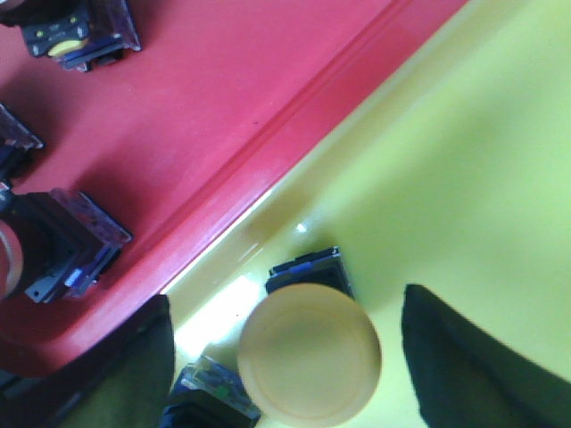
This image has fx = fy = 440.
From this vantage point, how far off is the yellow plastic tray at pixel (439,187) (cm)? Leave out the unit. Answer: 19
For the fingertips to meet the red plastic tray at pixel (175,134), what sideways, vertical and forward/back shift is required (cm)? Answer: left by 5, then up by 3, then forward by 10
Relative to my gripper, is the yellow plastic tray at pixel (439,187) on the left or the right? Answer: right
